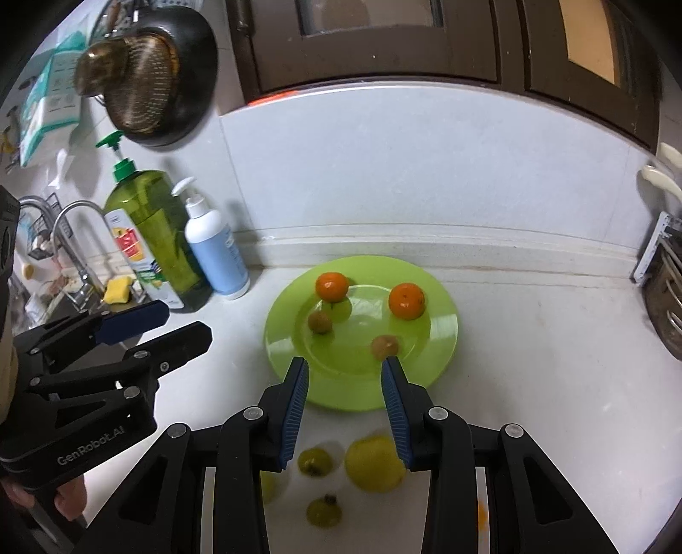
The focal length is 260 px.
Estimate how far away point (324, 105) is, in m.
0.247
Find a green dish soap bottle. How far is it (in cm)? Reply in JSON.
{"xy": [149, 230], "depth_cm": 26.3}
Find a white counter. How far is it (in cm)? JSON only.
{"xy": [533, 384], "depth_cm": 21.9}
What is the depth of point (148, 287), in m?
0.323
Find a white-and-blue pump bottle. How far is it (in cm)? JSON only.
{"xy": [218, 256], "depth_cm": 31.6}
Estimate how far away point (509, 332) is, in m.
0.273
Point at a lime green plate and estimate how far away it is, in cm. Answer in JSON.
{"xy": [443, 354], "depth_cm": 24.9}
